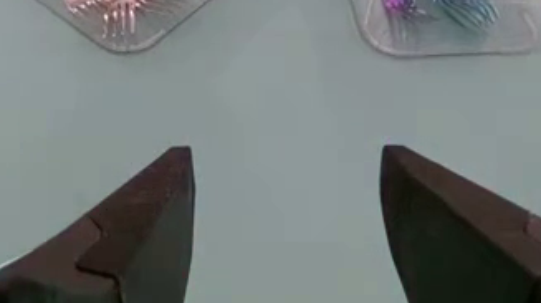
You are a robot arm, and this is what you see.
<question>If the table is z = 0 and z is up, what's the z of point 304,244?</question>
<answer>Around 0.000 m.</answer>
